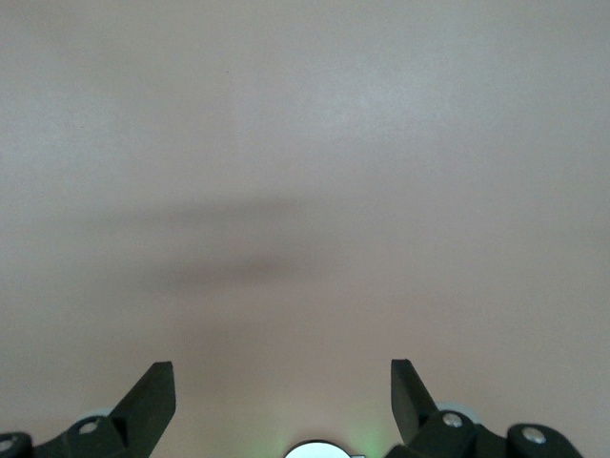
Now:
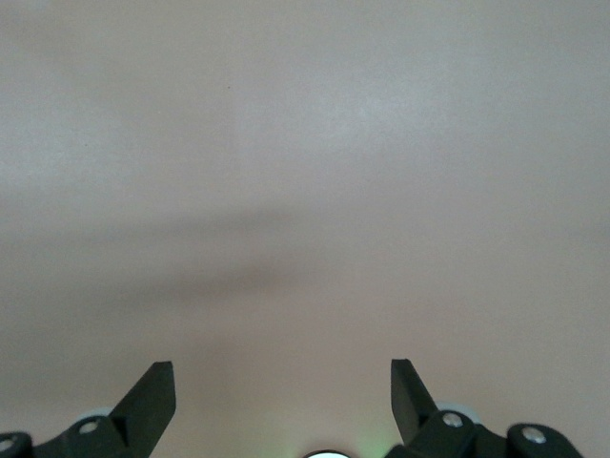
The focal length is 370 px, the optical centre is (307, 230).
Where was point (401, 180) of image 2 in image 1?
[401, 172]
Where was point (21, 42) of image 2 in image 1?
[15, 19]
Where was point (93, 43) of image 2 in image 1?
[90, 22]
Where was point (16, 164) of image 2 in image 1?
[11, 145]
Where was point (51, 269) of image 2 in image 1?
[47, 252]
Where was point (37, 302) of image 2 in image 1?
[32, 285]
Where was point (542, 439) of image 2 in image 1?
on the gripper
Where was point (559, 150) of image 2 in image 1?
[565, 145]
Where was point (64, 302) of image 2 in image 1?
[59, 285]
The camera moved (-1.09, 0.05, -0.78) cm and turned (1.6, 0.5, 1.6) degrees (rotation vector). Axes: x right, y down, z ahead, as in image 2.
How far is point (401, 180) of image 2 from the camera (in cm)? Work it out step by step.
Match in image 1: (401, 172)
Lens distortion: small
Without the rotation = (401, 172) rotated by (-1.6, -0.5, -1.6) degrees = (396, 180)
Shift in x = 396 - 401 = -5 px, too small to triangulate
Depth by eye ≈ 59.9 cm
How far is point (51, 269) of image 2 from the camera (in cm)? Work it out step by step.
Match in image 1: (47, 252)
Lens distortion: small
Without the rotation = (47, 252) rotated by (-1.6, -0.5, -1.6) degrees = (42, 270)
Shift in x = 42 - 51 = -9 px, too small to triangulate
Depth by eye ≈ 62.9 cm
